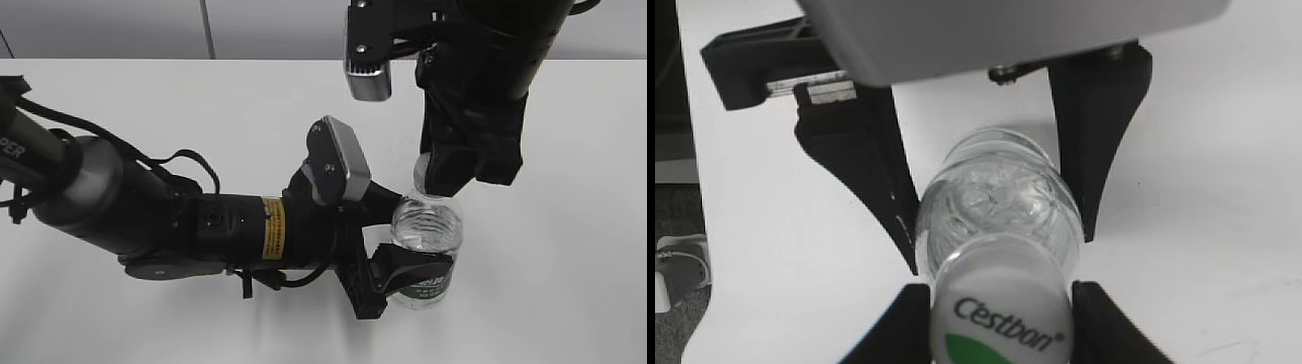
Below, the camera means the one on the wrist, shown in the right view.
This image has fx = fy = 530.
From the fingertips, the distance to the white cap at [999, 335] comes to 0.5 inches.
